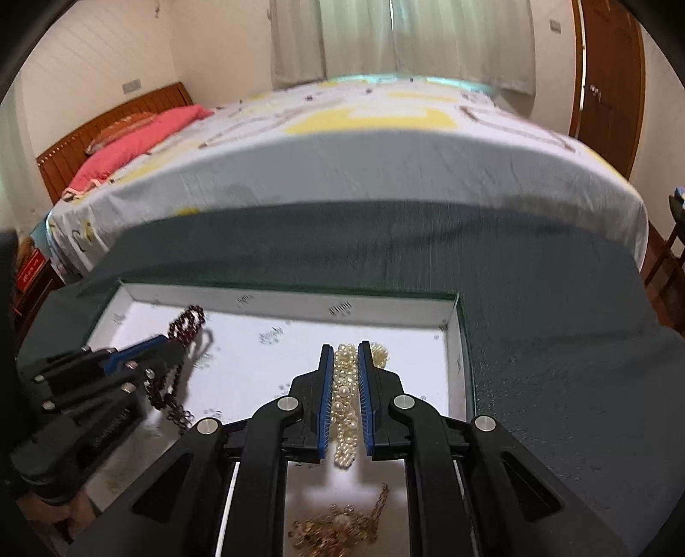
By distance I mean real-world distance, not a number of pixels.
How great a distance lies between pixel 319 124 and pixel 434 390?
38.0 cm

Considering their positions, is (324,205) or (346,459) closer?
(346,459)

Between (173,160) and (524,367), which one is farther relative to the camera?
(173,160)

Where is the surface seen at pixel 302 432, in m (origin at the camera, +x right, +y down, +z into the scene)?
(-0.013, 0.042, 0.067)

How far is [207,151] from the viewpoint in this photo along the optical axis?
394 millimetres

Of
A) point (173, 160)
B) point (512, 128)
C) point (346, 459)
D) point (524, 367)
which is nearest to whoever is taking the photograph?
point (346, 459)

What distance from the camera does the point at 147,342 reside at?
0.453ft

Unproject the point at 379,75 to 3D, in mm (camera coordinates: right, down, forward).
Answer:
(198, -1255, 1173)

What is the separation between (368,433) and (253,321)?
14.9 cm

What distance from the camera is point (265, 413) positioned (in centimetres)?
7.0

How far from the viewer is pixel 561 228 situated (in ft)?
0.85

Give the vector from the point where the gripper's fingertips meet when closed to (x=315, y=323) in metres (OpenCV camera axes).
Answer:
(-0.023, -0.010, 0.058)

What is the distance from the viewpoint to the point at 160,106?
1199 millimetres

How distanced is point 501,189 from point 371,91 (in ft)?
2.33

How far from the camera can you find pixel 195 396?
155 millimetres

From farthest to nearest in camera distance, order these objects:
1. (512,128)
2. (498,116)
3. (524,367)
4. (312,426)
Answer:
(498,116)
(512,128)
(524,367)
(312,426)

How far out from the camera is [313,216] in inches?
12.25

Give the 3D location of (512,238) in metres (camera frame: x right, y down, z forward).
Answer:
(0.188, -0.055, 0.250)

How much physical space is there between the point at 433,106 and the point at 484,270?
414mm

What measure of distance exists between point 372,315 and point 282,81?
1.81m

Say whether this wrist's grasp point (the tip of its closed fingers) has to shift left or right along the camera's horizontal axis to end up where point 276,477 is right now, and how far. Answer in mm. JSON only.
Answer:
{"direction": "left", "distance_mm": 17}

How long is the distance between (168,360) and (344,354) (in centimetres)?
11.6

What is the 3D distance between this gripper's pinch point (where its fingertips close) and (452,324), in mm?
72

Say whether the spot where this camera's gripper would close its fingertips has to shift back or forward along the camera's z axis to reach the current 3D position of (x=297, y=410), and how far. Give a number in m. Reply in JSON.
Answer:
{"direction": "back", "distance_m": 0.056}

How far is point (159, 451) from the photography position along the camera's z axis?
0.12m

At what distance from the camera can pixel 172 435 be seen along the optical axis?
13.3cm
